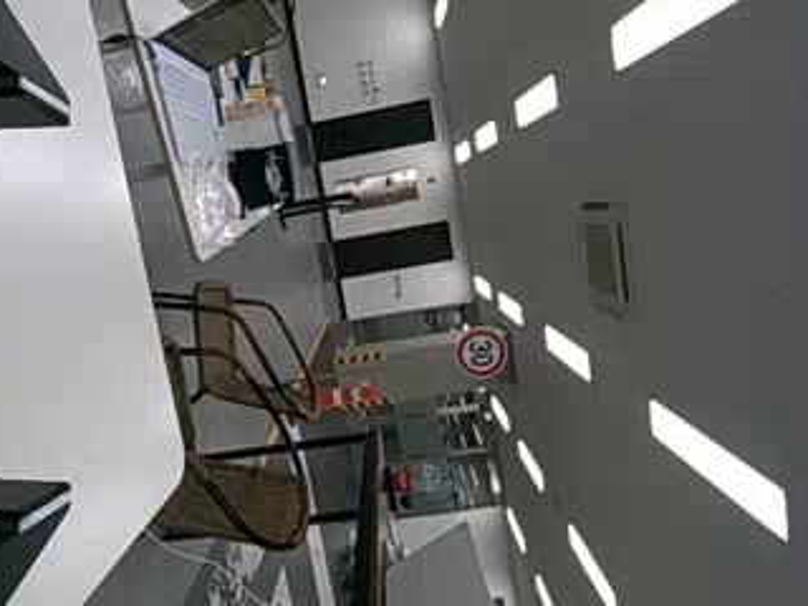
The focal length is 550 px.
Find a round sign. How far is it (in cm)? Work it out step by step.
Position in the image: (483, 347)
Edge pixels: (458, 353), (506, 353)
Size in the image = 506 - 458 = 48 px
Actual size: about 43.5 cm
Depth = focal length * actual size / size in the image = 550 * 43.5 / 48 = 498.4 cm
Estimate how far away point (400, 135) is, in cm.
1008.1
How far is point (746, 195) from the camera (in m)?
2.430
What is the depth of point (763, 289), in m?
2.422
